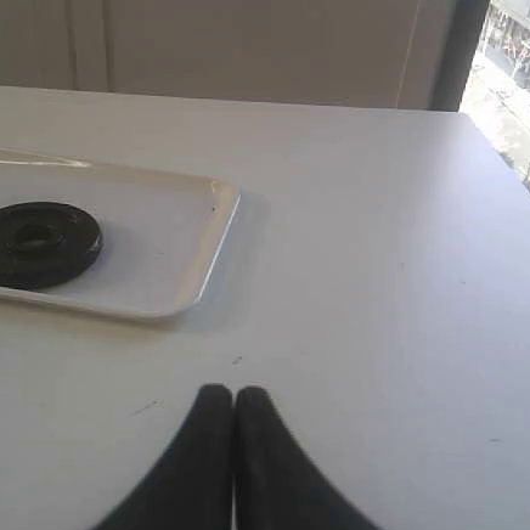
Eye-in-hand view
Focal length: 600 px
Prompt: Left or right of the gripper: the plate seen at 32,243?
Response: left

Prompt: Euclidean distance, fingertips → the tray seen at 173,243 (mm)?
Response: 323 mm

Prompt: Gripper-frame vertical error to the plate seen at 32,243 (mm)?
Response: down by 56 mm

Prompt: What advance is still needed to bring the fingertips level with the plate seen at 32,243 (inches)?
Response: 11.3 in

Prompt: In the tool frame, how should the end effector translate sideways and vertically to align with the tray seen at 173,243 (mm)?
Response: left by 38 mm and down by 65 mm

